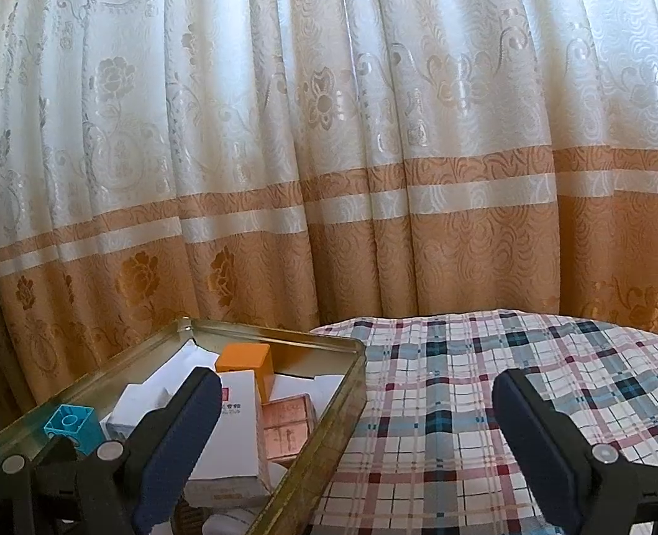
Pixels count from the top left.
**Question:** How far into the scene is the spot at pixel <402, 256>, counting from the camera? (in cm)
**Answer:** It's about 47.0 centimetres away.

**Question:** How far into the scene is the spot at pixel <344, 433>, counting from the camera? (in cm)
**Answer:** It's about 24.3 centimetres away.

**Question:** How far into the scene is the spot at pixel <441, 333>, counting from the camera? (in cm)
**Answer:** It's about 38.3 centimetres away.

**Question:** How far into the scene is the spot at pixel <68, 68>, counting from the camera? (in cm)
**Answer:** It's about 53.4 centimetres away.

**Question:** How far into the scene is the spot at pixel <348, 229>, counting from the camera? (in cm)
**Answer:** It's about 48.5 centimetres away.

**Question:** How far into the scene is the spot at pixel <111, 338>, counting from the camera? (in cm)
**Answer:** It's about 66.6 centimetres away.

